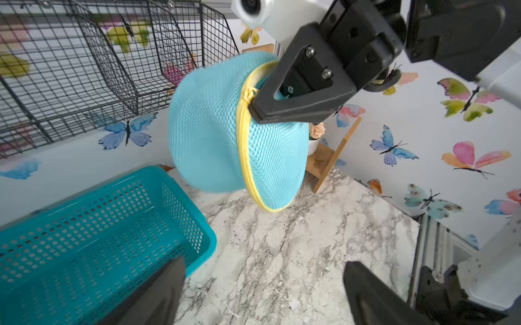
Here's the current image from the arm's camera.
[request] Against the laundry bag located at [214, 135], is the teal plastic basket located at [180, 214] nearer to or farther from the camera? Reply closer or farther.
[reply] farther
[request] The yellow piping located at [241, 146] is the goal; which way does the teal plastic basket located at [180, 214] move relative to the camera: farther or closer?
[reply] closer
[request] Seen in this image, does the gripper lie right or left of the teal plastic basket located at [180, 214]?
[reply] right
